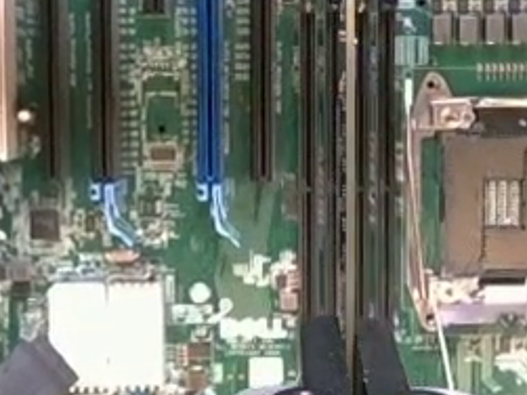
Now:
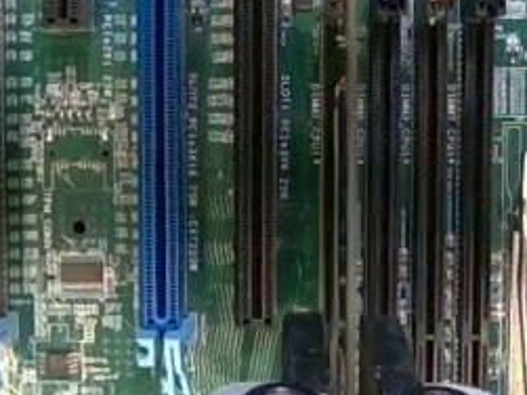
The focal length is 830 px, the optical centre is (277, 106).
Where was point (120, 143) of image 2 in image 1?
[185, 81]
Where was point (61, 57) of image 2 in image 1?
[152, 32]
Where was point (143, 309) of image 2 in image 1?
[199, 173]
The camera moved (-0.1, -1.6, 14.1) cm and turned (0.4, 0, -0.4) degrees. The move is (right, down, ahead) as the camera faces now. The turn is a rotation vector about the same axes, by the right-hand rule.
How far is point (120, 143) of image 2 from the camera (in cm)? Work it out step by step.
Match in image 1: (185, 81)
Lens distortion: small
Without the rotation = (185, 81) rotated by (-0.4, 0, 0.4) degrees = (185, 86)
Disparity in x = 185 - 120 = 65 px
Pixels from centre = 185 - 277 = -92 px
Depth = (focal length · move right - pixels from centre · move ahead) / disparity = (830 · (-0.1) - (-92) · 14.1) / 65 = (-83 - (-1297.2)) / 65 = 1214.2 / 65 = 18.7 cm
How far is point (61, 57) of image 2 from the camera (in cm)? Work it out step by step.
Match in image 1: (152, 32)
Lens distortion: small
Without the rotation = (152, 32) rotated by (-0.4, 0, 0.4) degrees = (153, 37)
Disparity in x = 153 - 61 = 92 px
Pixels from centre = 153 - 277 = -124 px
Depth = (focal length · move right - pixels from centre · move ahead) / disparity = (830 · (-0.1) - (-124) · 14.1) / 92 = (-83 - (-1748.4)) / 92 = 1665.4 / 92 = 18.1 cm
